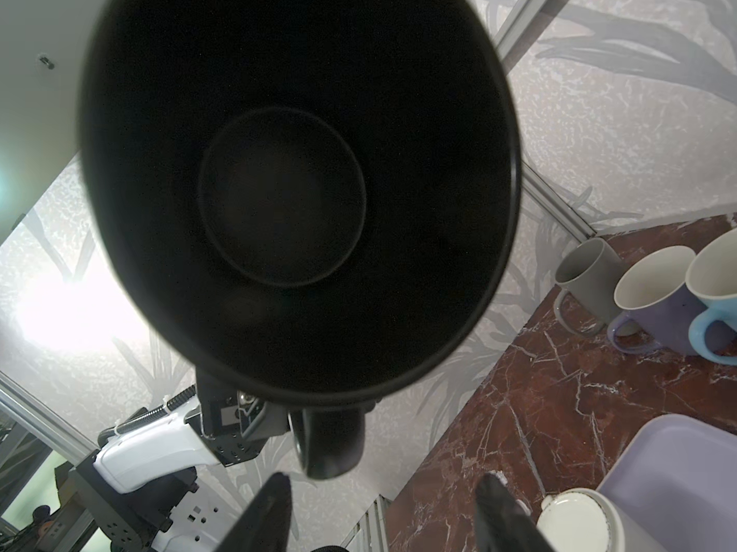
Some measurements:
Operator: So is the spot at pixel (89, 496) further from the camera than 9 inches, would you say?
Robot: Yes
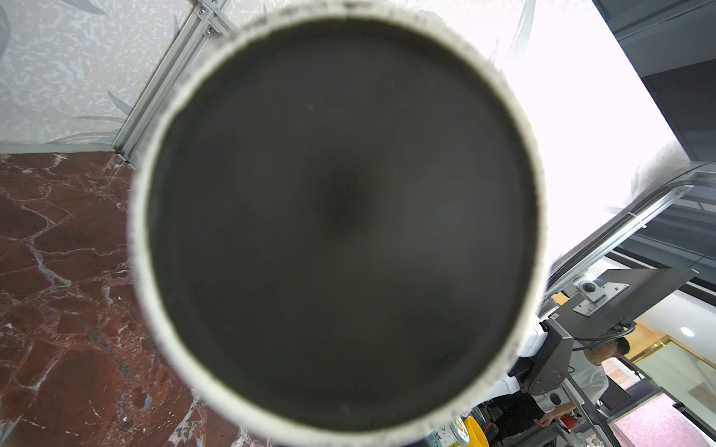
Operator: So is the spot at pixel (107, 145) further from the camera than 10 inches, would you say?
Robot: Yes
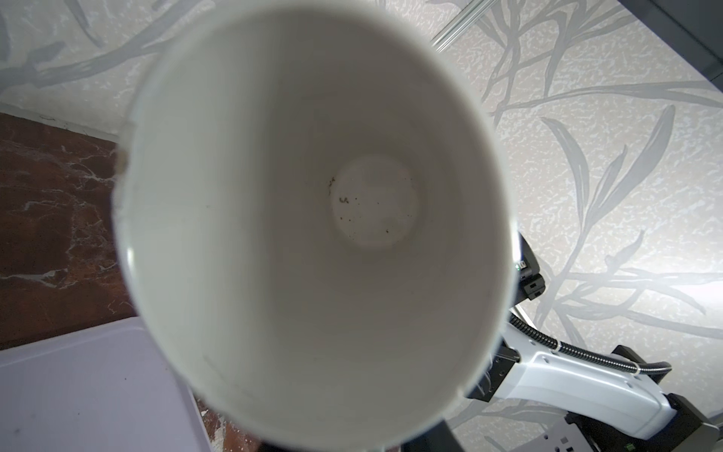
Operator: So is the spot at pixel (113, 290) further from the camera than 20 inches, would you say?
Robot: No
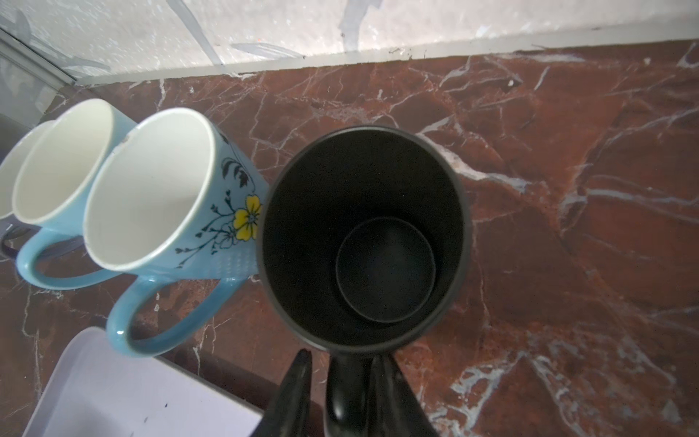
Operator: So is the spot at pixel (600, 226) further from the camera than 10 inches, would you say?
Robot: No
